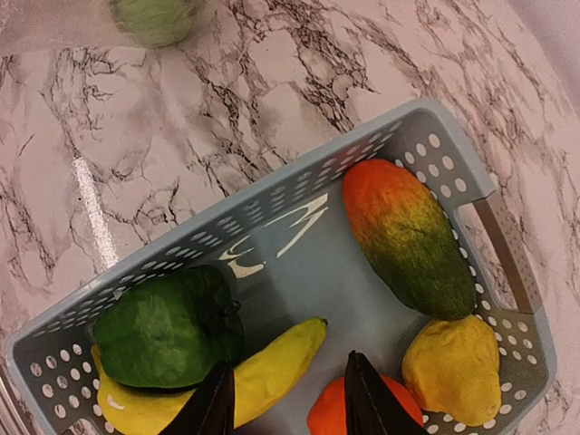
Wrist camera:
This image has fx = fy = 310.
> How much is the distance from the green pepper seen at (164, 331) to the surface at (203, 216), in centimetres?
6.5
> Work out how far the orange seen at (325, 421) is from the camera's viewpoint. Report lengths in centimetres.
15.8
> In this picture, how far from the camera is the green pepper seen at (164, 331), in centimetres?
14.4
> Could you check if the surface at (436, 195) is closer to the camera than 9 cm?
No
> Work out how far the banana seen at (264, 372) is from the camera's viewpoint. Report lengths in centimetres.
15.3
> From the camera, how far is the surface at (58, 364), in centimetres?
15.0
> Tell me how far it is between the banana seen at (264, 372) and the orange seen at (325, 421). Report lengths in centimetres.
5.4
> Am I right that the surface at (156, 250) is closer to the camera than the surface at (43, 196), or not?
Yes
